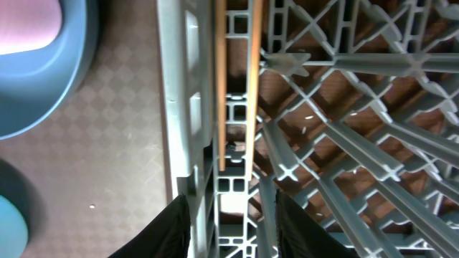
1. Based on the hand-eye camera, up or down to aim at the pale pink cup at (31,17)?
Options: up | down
up
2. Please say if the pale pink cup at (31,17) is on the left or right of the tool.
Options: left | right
left
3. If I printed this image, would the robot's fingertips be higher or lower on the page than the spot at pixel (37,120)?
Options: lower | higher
lower
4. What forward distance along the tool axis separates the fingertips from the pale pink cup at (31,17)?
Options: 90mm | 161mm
90mm
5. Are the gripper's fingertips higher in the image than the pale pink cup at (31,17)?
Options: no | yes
no
